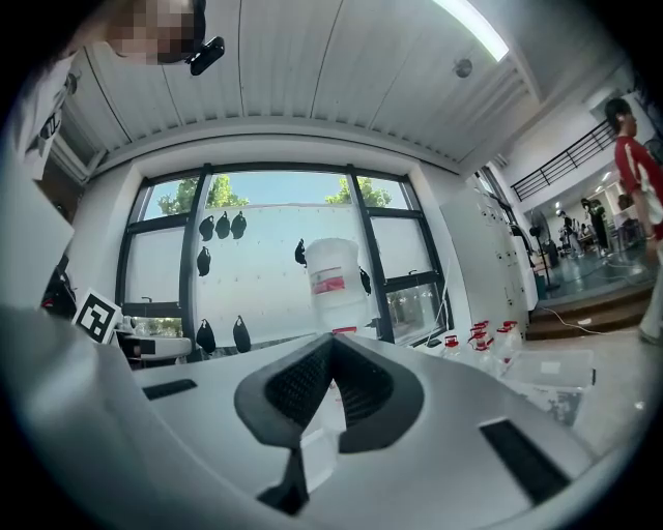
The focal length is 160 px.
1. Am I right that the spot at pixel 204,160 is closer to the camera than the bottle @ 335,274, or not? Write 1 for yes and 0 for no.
0
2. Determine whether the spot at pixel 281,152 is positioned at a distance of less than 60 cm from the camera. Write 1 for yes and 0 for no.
0
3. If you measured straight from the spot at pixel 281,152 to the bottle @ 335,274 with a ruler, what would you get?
1630 mm
